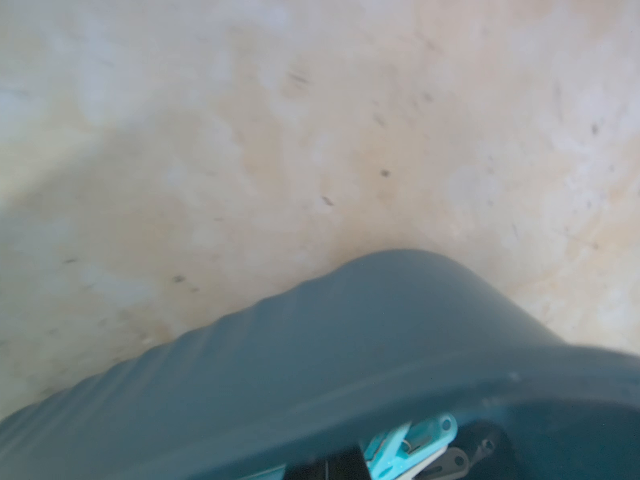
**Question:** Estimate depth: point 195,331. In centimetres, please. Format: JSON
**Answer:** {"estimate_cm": 10.7}

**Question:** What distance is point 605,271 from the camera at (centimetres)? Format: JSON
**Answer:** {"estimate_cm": 10.4}

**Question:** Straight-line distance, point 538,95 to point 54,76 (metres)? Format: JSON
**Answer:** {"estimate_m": 0.135}

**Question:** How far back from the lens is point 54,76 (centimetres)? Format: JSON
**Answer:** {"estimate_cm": 7.5}

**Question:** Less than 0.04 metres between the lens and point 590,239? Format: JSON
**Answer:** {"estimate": false}

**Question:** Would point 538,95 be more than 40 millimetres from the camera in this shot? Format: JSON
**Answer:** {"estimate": true}

